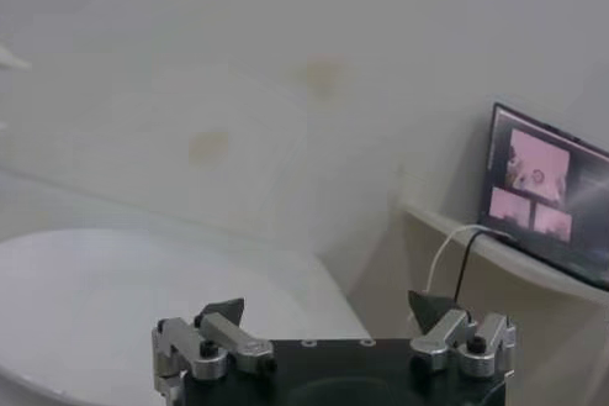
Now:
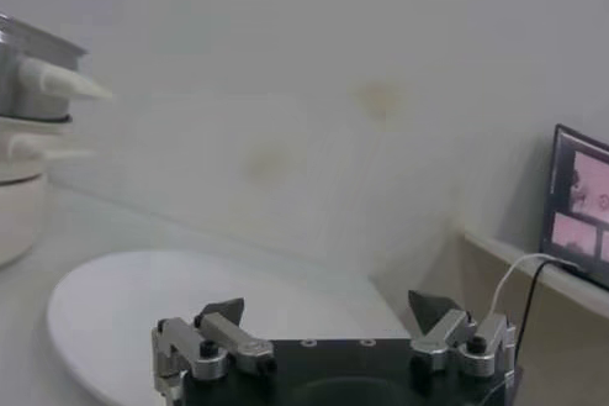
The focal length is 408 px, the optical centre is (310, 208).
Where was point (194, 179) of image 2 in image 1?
[134, 159]
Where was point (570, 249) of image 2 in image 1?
[505, 221]
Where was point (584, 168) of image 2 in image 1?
[520, 144]
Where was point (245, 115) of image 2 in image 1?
[186, 92]
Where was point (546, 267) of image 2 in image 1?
[480, 237]
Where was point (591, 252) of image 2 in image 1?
[525, 223]
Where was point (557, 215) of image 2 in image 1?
[494, 189]
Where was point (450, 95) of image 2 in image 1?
[393, 73]
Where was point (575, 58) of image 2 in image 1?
[511, 38]
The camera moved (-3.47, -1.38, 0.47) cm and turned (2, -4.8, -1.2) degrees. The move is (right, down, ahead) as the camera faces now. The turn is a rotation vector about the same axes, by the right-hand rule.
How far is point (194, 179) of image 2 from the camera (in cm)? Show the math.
Same point in image 1: (134, 159)
Lens distortion: small
Without the rotation = (134, 159) rotated by (-2, 4.8, 1.2) degrees = (175, 172)
Parallax in x = 175 - 194 = -19 px
Pixels from centre = 175 - 310 = -135 px
Depth = (focal length × move right - pixels from centre × move ahead) / parallax = (408 × (-3.47) - (-135) × 0.47) / (-19) = (-1415.76 - (-63.45)) / (-19) = -1352.31 / (-19) = 71.2 cm
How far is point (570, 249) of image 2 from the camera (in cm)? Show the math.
Same point in image 1: (505, 221)
Lens distortion: small
Without the rotation = (505, 221) rotated by (-2, 4.8, 1.2) degrees = (549, 241)
Parallax in x = 549 - 570 = -21 px
Pixels from centre = 549 - 310 = 239 px
Depth = (focal length × move right - pixels from centre × move ahead) / parallax = (408 × (-3.47) - 239 × 0.47) / (-21) = (-1415.76 - 112.33) / (-21) = -1528.09 / (-21) = 72.8 cm
